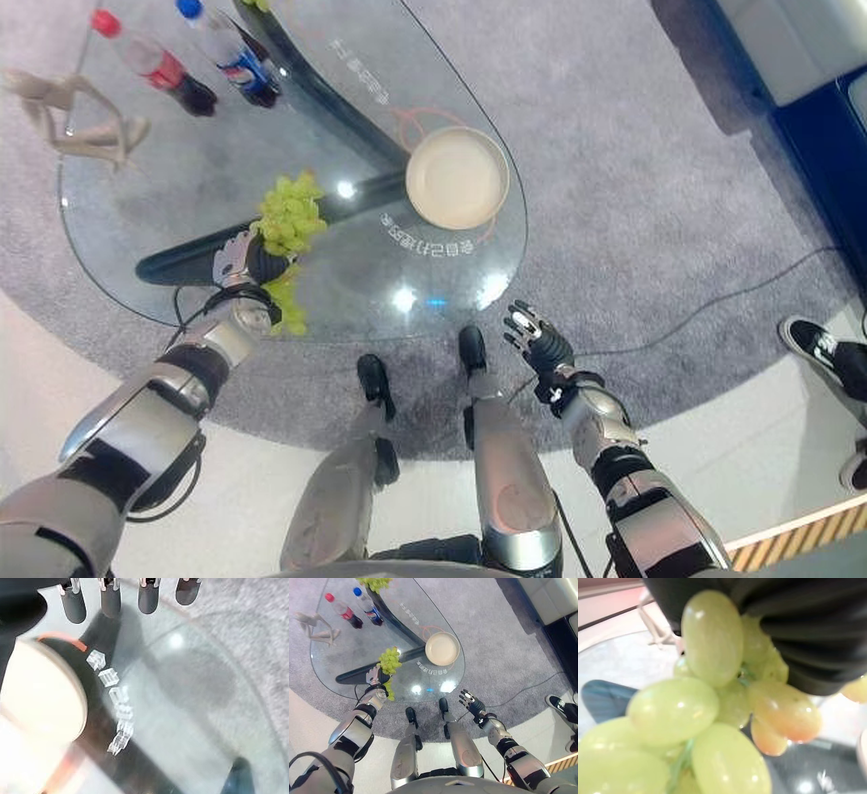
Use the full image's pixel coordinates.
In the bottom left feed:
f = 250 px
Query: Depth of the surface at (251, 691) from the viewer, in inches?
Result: That's 28.3 in.
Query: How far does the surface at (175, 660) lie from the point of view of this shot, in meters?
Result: Its depth is about 0.743 m.
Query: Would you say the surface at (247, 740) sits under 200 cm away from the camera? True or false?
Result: true
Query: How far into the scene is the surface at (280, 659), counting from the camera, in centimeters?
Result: About 64.9 cm.
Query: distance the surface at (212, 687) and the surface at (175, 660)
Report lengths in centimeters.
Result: 12.8 cm
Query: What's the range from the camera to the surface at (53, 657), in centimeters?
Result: About 33.9 cm from the camera.
